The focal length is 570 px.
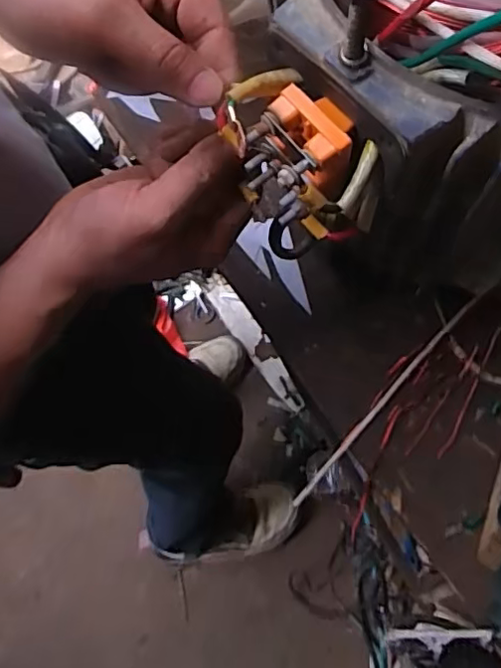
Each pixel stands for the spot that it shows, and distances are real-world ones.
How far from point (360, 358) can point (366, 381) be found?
1.8cm

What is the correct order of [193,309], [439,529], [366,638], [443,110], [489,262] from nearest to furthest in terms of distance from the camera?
1. [443,110]
2. [489,262]
3. [439,529]
4. [366,638]
5. [193,309]

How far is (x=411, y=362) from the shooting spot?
449 mm

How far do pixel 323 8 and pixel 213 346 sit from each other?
107.7 centimetres

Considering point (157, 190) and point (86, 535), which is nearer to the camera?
point (157, 190)

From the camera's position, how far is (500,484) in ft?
1.391

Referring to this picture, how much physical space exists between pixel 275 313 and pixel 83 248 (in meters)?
0.207

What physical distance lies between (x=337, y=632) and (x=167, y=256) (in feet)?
3.588

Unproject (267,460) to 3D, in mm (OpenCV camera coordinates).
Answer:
(49, 224, 1283)

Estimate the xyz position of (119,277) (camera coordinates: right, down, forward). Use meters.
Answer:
(-0.066, -0.036, 0.317)

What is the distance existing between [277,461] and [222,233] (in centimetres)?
100.8

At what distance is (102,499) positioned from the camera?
1.430 meters

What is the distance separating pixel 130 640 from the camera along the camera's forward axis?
1241 millimetres

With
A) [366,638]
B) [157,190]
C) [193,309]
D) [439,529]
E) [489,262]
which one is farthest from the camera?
[193,309]

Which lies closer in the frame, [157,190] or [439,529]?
[157,190]

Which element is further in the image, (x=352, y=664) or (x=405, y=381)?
(x=352, y=664)

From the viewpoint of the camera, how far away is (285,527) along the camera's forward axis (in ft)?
4.127

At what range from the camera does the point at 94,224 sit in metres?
0.290

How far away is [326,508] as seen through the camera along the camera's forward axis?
1.273 meters

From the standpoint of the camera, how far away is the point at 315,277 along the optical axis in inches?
18.59

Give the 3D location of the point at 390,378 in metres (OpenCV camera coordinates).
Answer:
(0.109, 0.026, 0.449)

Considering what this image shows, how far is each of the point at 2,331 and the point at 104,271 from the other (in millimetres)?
58

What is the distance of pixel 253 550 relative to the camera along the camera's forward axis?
123.5 centimetres
